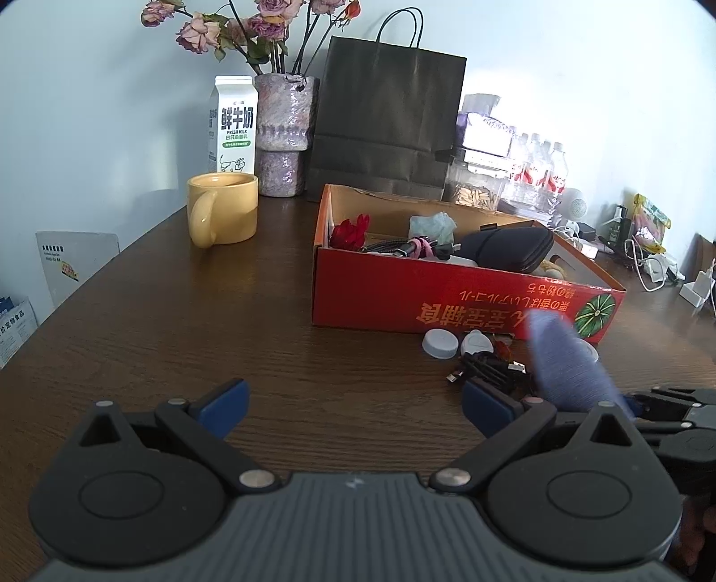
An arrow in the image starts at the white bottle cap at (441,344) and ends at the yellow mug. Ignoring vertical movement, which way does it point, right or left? Left.
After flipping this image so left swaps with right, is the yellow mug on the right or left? Right.
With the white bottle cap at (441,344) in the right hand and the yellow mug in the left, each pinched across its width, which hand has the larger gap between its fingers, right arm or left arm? Left arm.
